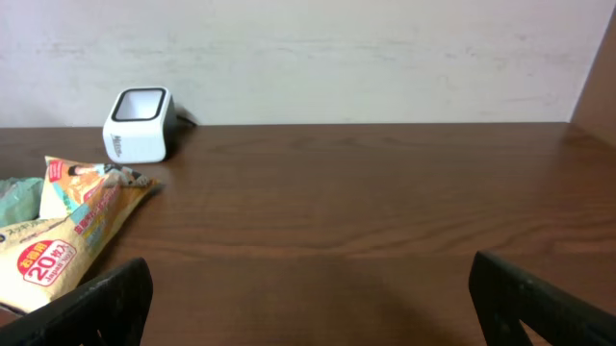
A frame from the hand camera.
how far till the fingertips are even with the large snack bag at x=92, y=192 About 0.215 m.
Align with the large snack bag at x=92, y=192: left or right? Left.
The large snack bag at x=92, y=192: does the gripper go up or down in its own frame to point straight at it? Down.
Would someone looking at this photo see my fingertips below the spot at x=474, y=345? No.
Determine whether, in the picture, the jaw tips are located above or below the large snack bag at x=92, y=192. Below.
